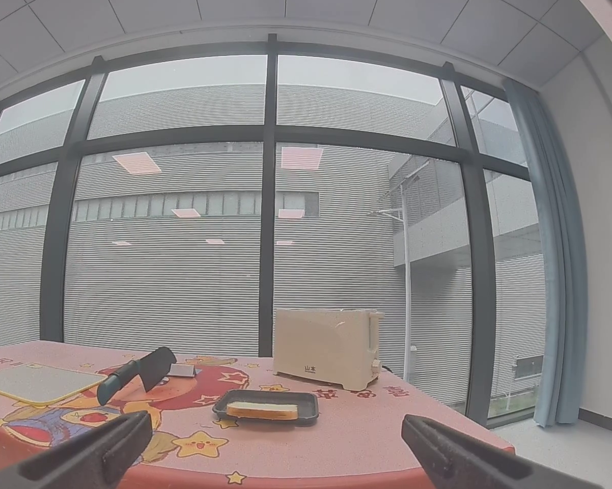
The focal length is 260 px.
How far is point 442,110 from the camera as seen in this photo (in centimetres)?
189.7

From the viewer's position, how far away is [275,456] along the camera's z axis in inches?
9.09

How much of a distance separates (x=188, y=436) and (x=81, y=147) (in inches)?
87.72

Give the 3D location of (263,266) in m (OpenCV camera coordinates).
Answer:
(-0.232, 0.119, 1.451)

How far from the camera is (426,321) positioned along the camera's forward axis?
1.57m

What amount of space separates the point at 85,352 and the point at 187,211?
3.667 ft

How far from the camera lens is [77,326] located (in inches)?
52.61

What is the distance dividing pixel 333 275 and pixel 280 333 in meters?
1.02

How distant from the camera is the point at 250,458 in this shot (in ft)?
0.73

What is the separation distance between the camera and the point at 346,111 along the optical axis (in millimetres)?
1790

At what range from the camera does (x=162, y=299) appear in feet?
4.74

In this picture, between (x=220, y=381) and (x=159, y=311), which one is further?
(x=159, y=311)

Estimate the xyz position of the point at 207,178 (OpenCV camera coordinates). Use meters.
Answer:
(-0.623, -0.437, 1.635)

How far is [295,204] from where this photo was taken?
163.7 centimetres

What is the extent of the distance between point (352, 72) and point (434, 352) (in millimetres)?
2078

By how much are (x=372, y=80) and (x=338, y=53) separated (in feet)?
1.11

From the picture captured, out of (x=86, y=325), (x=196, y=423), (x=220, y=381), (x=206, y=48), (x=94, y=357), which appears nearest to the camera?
(x=196, y=423)

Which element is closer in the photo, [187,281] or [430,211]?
[187,281]

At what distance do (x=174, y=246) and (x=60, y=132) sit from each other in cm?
150.1

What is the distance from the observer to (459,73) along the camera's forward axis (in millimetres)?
1917

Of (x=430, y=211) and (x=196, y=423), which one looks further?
(x=430, y=211)

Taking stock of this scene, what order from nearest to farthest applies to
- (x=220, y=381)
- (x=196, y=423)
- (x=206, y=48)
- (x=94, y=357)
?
(x=196, y=423), (x=220, y=381), (x=94, y=357), (x=206, y=48)

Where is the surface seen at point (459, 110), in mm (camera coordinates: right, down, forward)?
(1179, -1056, 1835)
